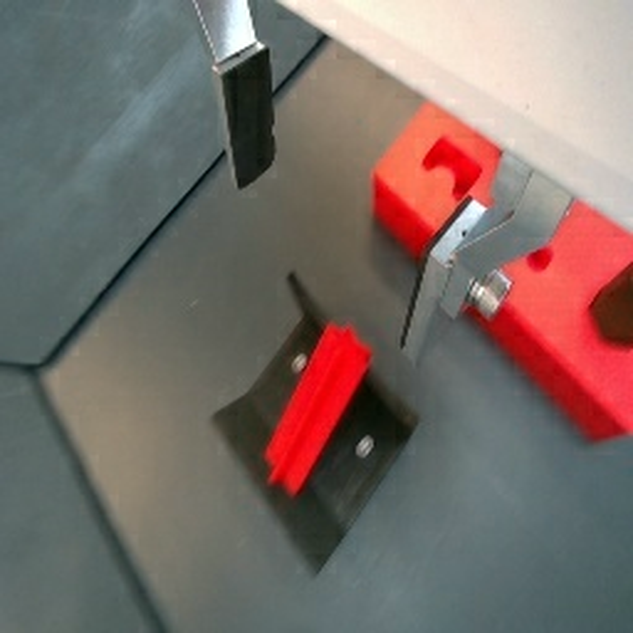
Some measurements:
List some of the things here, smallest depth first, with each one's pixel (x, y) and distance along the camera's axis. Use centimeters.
- brown hexagonal peg: [611, 310]; 24.5 cm
- red plastic block: [337, 367]; 25.6 cm
- red plastic block: [545, 322]; 27.0 cm
- black tray: [374, 429]; 31.3 cm

